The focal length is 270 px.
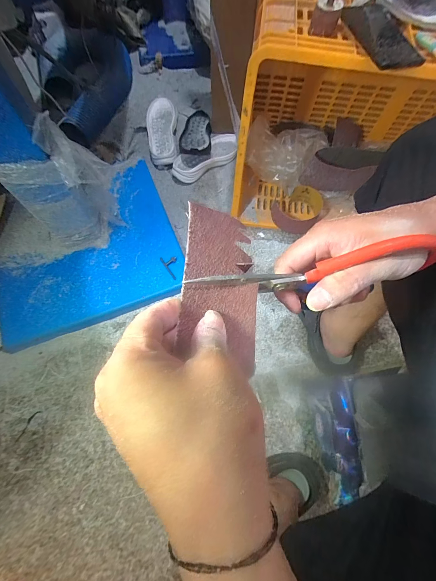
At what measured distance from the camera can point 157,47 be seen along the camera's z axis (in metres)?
1.10

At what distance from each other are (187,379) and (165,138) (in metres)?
1.01

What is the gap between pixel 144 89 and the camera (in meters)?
1.07

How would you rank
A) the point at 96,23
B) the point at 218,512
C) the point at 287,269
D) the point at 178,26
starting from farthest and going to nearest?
1. the point at 178,26
2. the point at 96,23
3. the point at 287,269
4. the point at 218,512

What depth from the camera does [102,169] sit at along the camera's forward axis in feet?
1.99

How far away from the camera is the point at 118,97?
1017 millimetres

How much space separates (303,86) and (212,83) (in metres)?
0.47

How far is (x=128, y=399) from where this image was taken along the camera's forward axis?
4.52 inches

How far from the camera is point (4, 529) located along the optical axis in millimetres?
559

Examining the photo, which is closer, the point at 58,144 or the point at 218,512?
the point at 218,512

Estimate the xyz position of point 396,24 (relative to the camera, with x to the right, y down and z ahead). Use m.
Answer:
(0.297, -0.442, 0.446)

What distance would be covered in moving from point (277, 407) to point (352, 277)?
563 millimetres

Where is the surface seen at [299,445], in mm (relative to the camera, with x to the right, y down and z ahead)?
(191, 362, 629)

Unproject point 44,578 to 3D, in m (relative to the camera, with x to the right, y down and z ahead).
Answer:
(-0.343, 0.570, 0.532)

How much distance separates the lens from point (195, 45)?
112.8 centimetres

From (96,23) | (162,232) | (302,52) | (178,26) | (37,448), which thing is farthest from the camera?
(178,26)

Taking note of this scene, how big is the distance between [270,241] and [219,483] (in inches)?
30.82

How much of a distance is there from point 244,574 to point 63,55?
1.50 m

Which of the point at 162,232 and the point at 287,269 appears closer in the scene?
the point at 287,269

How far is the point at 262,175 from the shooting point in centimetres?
80.6

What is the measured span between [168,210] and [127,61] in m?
0.69

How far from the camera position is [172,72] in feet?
3.69

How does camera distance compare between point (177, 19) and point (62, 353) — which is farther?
point (177, 19)
